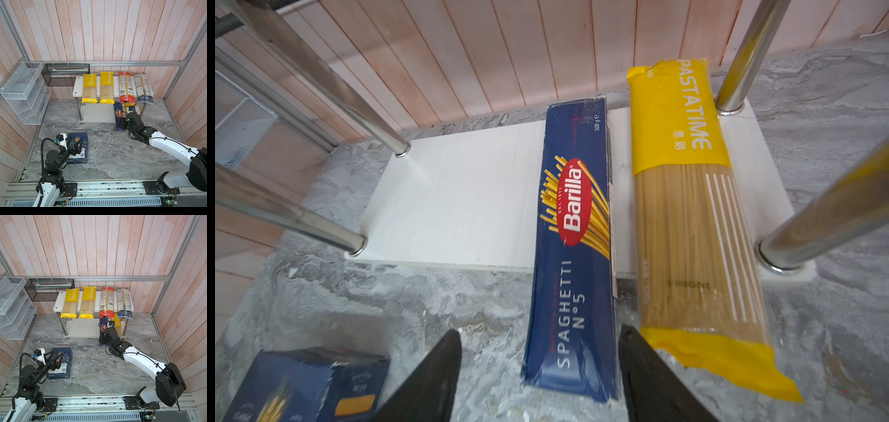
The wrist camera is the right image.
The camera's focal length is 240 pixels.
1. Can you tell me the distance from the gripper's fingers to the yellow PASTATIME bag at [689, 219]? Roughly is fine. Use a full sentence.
From the end effector fingertips to the yellow PASTATIME bag at [689, 219] it is 163 millimetres.
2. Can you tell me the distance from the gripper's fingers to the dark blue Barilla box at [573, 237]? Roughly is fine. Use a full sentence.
From the end effector fingertips to the dark blue Barilla box at [573, 237] it is 115 millimetres.
